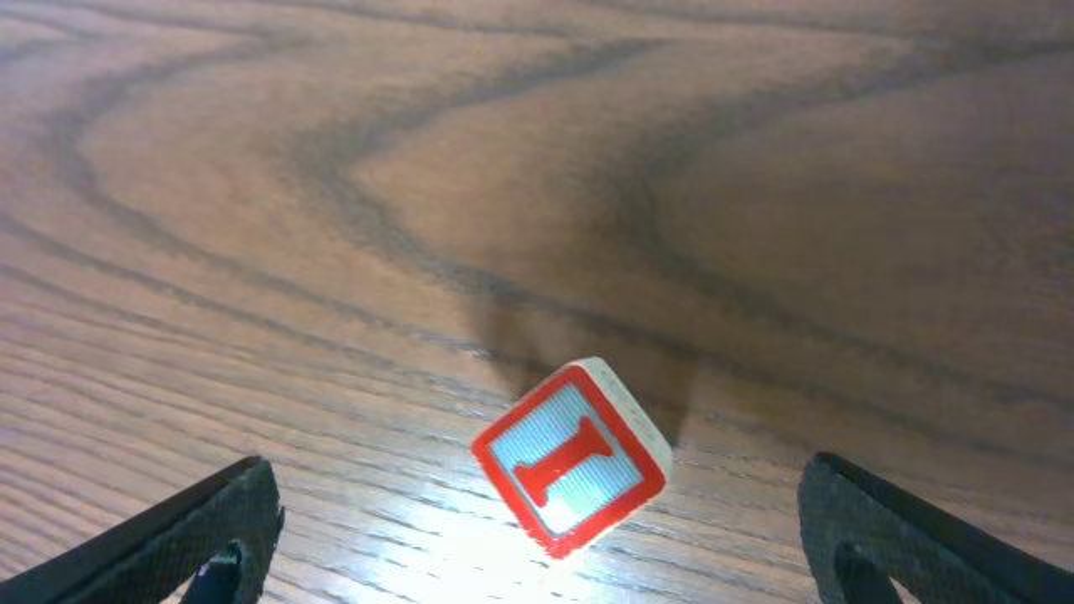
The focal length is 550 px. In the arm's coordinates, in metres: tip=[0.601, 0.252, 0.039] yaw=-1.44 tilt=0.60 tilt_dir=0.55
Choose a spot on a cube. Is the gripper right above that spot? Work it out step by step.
Cube: at (573, 453)
Going straight down, the gripper lands at: (547, 485)
Gap right in the picture ≈ 0.005 m
Gap up in the picture ≈ 0.006 m
Picture right, in the arm's axes = (cos(yaw), sin(yaw)) = (cos(-1.44), sin(-1.44)) = (0.130, -0.991)
Picture up, in the arm's axes = (-sin(yaw), cos(yaw)) = (0.991, 0.130)
Move = gap right × picture right + gap up × picture up = 0.005 × (0.130, -0.991) + 0.006 × (0.991, 0.130) = (0.007, -0.004) m
New position = tip + move = (0.601, 0.252) + (0.007, -0.004) = (0.608, 0.248) m
Length of the move = √(0.007² + (-0.004)²) = 0.008 m
Lined up (within 0.02 m)? 0.008 < 0.02, so yes
